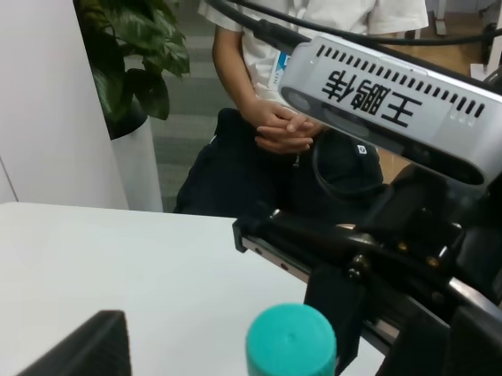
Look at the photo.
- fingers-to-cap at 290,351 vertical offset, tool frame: 1 mm down.
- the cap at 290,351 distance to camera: 124 mm.
